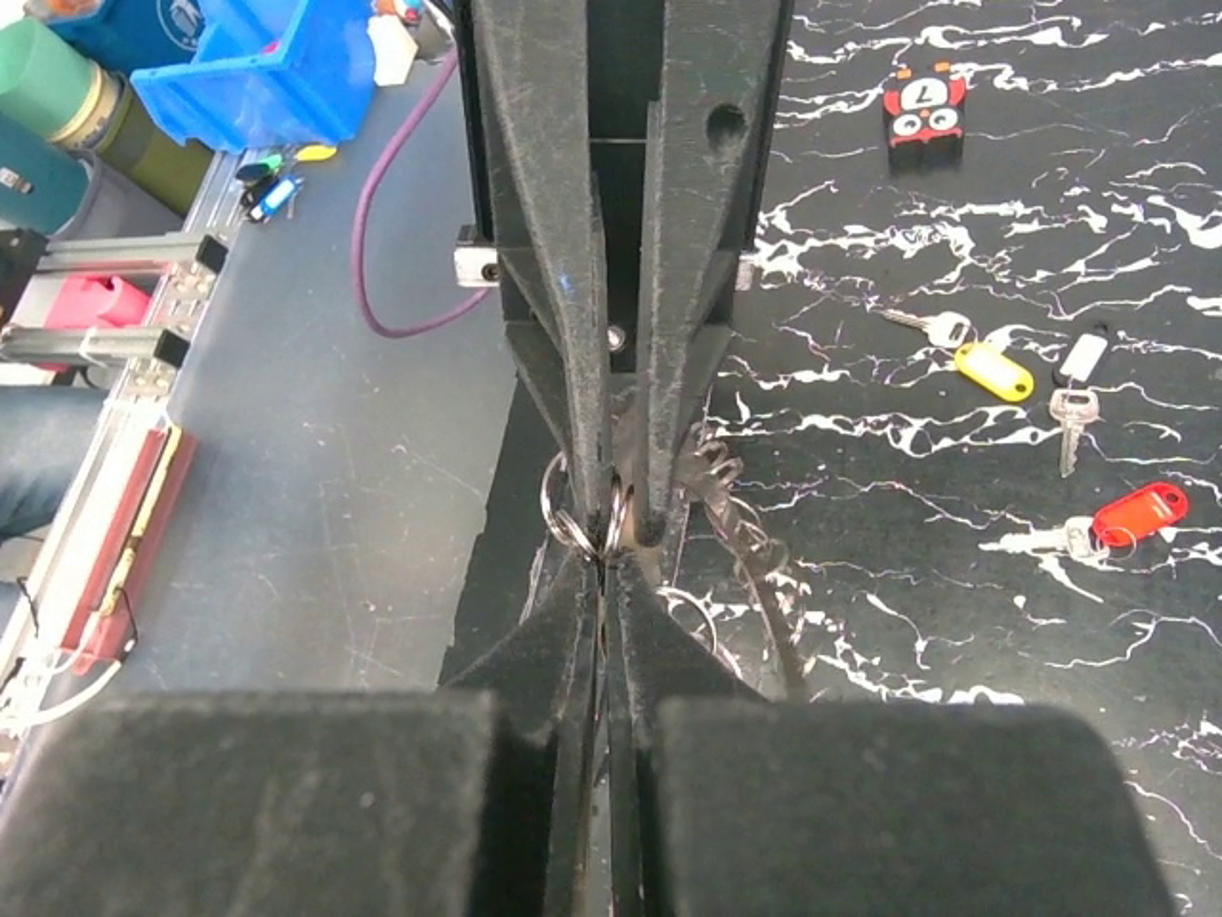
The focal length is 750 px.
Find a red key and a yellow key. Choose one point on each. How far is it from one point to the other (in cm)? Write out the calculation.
Red key: pixel (1152, 507), depth ≈ 39.7 cm
Yellow key: pixel (978, 362), depth ≈ 45.5 cm
Gap in the image plane ≈ 10.8 cm
Depth gap = 45.5 - 39.7 = 5.8 cm
Total distance = √(gap in the image plane² + depth gap²) = √(10.8² + 5.8²) = 12.3 cm
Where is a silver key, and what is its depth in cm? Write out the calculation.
Position in the image: (1075, 409)
Opposite edges: (1074, 390), (1074, 469)
Span in pixels = 469 - 390 = 79 px
Actual span ≈ 4.7 cm
Distance from the camera = focal length × actual span / span in pixels = 750 × 4.7 / 79 = 44.6 cm
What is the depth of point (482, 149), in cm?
16.0
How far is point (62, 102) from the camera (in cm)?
181.6
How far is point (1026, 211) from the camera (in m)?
0.483
